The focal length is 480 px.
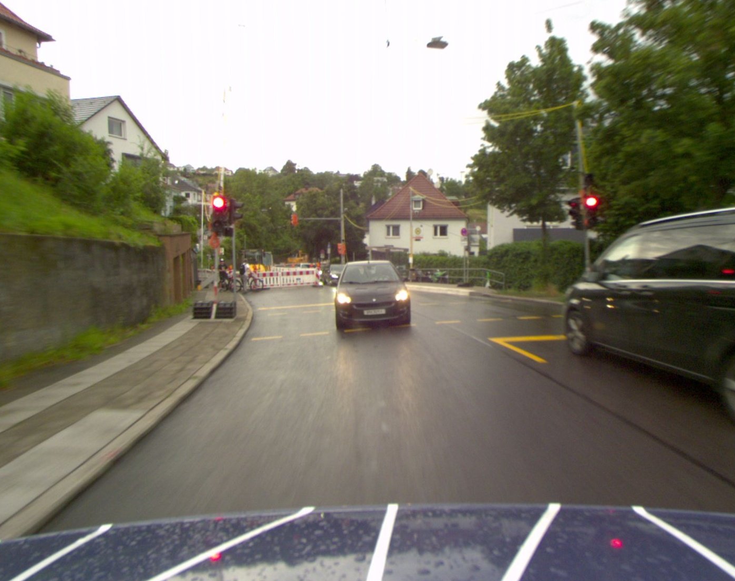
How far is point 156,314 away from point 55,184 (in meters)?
5.75

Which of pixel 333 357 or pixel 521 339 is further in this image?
pixel 521 339

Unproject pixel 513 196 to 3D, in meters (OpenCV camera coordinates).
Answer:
(4.97, -3.15, 15.60)

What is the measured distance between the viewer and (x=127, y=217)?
50.5ft

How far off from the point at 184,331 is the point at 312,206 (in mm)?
38585

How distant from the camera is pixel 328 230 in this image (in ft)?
170

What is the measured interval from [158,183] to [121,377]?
59.0 ft

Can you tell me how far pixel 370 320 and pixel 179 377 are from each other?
4.15 metres

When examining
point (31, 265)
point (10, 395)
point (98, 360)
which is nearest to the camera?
point (10, 395)

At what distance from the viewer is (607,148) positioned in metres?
12.4

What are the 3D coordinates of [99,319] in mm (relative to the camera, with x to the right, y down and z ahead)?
(-4857, 508, 9110)

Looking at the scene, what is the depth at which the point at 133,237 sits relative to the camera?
43.5 ft

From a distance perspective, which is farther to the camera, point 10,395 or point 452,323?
point 452,323

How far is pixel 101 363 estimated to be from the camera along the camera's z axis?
311 inches

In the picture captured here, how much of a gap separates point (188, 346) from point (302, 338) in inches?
89.0

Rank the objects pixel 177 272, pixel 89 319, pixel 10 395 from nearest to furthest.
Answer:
1. pixel 10 395
2. pixel 89 319
3. pixel 177 272

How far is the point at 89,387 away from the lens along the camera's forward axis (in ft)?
21.1

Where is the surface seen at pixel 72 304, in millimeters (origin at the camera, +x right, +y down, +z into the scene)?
(-4786, 215, 8161)

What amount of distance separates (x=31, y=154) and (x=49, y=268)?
6989 millimetres

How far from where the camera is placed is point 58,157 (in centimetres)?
1280

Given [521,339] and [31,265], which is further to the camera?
[521,339]

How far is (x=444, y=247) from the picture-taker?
4996cm

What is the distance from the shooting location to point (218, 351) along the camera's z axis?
8862 millimetres
